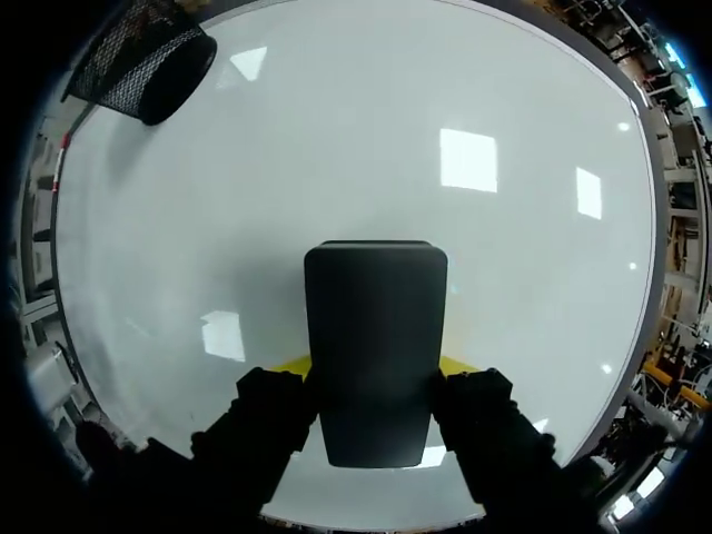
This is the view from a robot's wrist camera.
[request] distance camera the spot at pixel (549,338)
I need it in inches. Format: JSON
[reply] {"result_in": 4.5}
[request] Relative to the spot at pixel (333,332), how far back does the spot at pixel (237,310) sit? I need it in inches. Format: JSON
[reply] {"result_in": 1.2}
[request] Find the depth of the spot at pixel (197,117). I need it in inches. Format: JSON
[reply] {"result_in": 3.8}
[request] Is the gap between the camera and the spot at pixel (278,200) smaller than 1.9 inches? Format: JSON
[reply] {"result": false}
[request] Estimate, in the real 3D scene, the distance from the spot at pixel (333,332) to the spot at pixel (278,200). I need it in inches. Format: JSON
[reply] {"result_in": 2.7}
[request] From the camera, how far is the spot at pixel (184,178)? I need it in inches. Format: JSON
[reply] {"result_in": 4.0}
